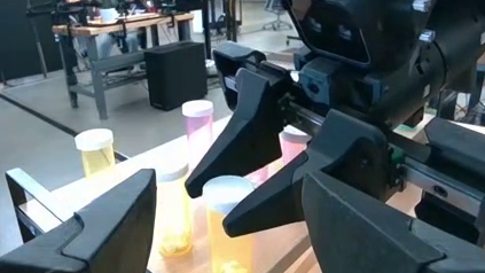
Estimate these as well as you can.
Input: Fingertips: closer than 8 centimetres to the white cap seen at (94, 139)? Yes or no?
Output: No.
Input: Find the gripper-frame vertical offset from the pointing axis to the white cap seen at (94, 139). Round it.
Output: Down: 5 centimetres.
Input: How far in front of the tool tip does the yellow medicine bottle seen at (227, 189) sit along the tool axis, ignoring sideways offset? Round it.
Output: Roughly 9 centimetres.
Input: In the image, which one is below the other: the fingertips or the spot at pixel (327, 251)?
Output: The spot at pixel (327, 251).
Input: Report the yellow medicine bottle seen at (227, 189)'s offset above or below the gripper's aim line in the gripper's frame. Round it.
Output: Down: 5 centimetres.
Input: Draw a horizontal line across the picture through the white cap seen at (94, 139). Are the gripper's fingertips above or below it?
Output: Below.
